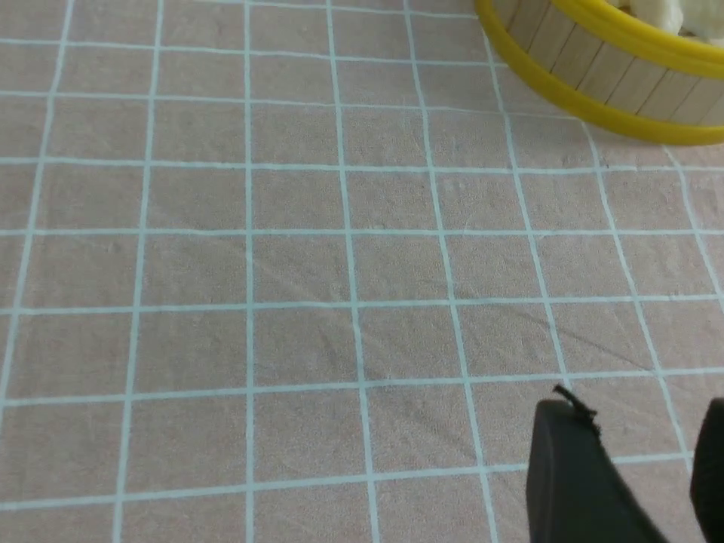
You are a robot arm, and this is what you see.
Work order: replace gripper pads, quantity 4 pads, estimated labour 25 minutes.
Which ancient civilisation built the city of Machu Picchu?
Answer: Machu Picchu was built by the Inca in the fifteenth century.
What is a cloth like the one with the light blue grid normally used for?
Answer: It is normally used to cover and protect a table.
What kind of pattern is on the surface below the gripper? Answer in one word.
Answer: Grid
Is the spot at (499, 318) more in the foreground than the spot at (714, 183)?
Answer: yes
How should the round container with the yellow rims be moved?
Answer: Keep it level and lift it gently so that nothing inside falls out.
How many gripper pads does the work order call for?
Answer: The work order calls for 4 pads.
